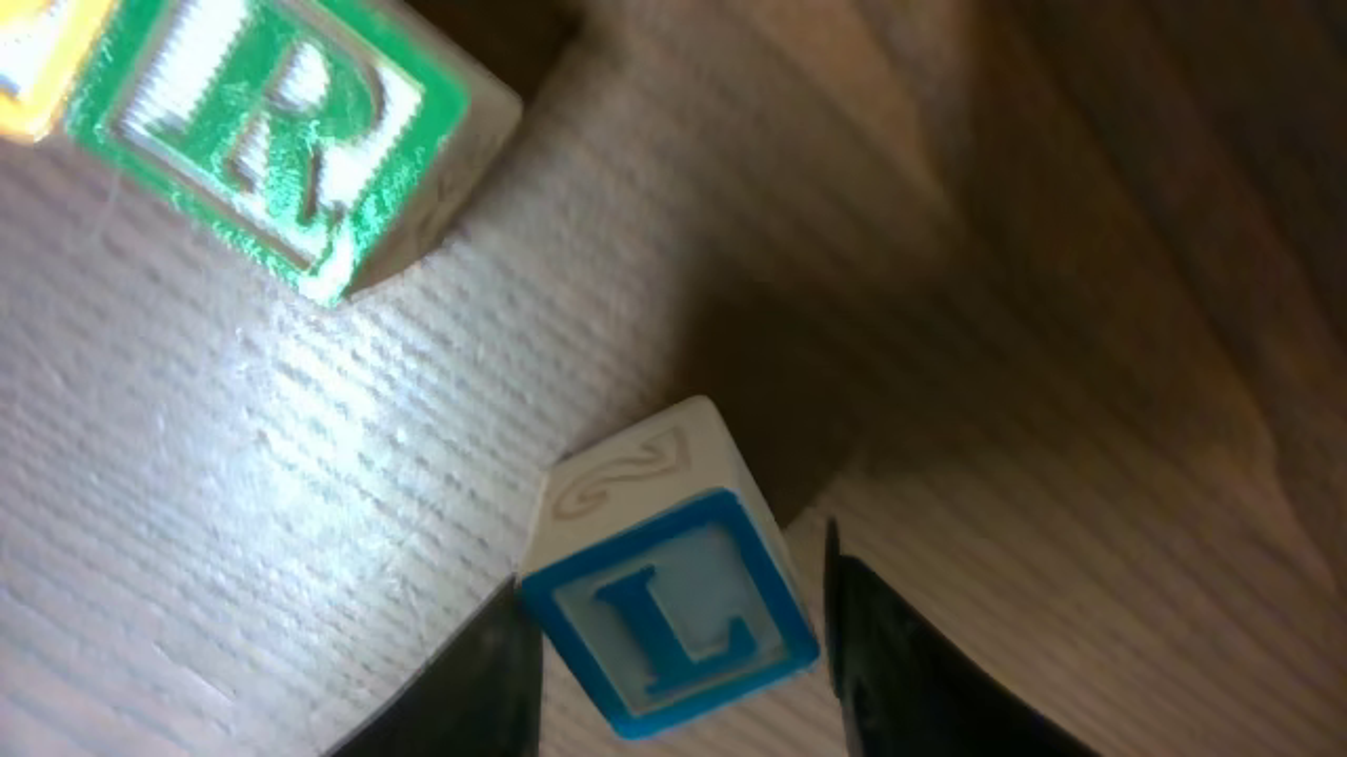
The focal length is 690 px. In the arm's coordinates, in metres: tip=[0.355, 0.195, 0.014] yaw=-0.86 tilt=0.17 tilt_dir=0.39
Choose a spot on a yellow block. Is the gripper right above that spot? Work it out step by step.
Yellow block: pixel (38, 80)
Going straight down, the gripper lands at: (665, 626)
Offset right in the picture: about -0.060 m
Offset up in the picture: about 0.068 m
Picture right, in the arm's axes = (cos(yaw), sin(yaw)) = (cos(-0.86), sin(-0.86)) = (0.652, -0.758)
Picture up, in the arm's axes = (-sin(yaw), cos(yaw)) = (0.758, 0.652)
Move = offset right * picture right + offset up * picture up = -0.060 * (0.652, -0.758) + 0.068 * (0.758, 0.652) = (0.012, 0.090) m
Goal = tip + move = (0.355, 0.195) + (0.012, 0.090) = (0.367, 0.285) m
Distance to move = sqrt(0.012^2 + 0.090^2) = 0.091 m
Lined up (within 0.02 m)? 0.091 >= 0.02, so no
